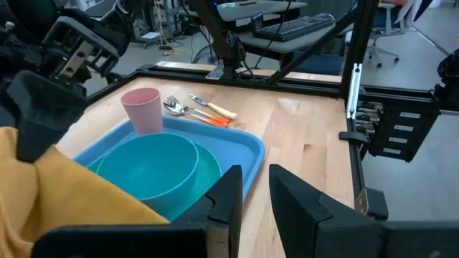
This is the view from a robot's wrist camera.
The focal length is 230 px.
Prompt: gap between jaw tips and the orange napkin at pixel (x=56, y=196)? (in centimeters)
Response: roughly 18.2 centimeters

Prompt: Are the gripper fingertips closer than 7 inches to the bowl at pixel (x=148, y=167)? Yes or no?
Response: no

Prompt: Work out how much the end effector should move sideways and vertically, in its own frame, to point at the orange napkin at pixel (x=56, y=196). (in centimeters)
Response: left by 15.8 centimeters; down by 6.2 centimeters

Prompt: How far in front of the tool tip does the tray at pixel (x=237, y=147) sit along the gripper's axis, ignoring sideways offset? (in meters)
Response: roughly 0.367 meters

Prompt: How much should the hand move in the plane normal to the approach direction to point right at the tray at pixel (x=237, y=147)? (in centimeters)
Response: right by 0.1 centimeters; down by 15.1 centimeters

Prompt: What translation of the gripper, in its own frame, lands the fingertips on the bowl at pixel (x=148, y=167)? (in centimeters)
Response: left by 15.8 centimeters; down by 14.6 centimeters; forward by 27.0 centimeters

